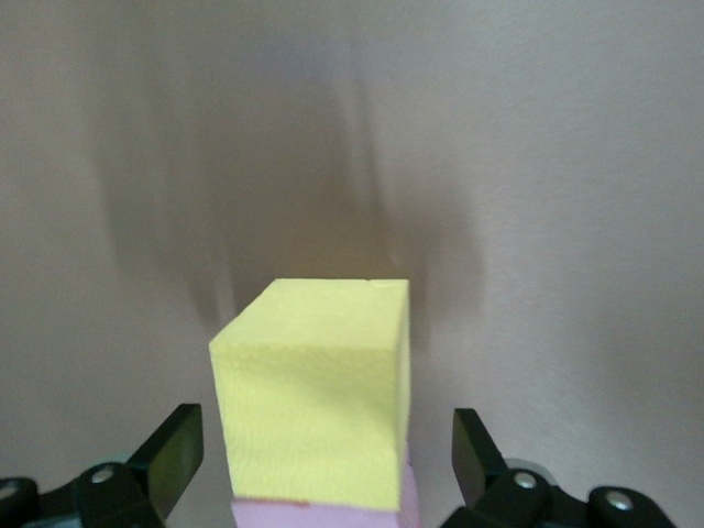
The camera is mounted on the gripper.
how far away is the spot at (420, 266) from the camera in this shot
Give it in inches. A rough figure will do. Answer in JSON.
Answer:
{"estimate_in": 7}
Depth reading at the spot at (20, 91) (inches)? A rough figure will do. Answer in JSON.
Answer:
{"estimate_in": 7}
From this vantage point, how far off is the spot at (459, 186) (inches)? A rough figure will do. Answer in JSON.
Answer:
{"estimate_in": 7}
